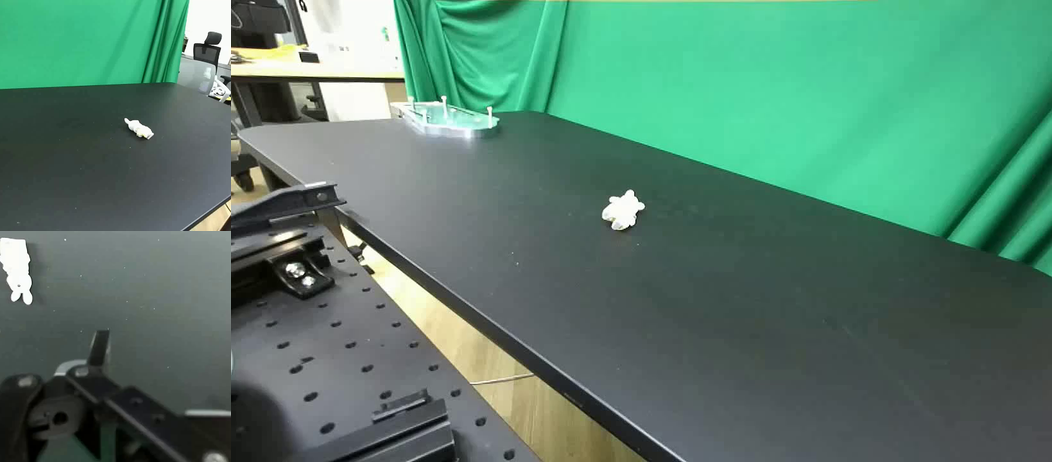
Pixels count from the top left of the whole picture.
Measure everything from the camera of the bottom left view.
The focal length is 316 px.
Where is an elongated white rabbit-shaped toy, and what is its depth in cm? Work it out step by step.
Pixel: (16, 268)
Opposite edges: (13, 238), (18, 300)
Span in the image = sqrt((18 - 13)^2 + (300 - 238)^2) = 62 px
Actual span: about 9.4 cm
Depth = focal length * actual span / span in the image = 316 * 9.4 / 62 = 47.9 cm
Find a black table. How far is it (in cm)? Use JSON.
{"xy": [162, 259], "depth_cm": 51.4}
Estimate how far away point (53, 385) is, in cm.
11.6
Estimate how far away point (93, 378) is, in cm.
11.3
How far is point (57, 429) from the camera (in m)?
0.114
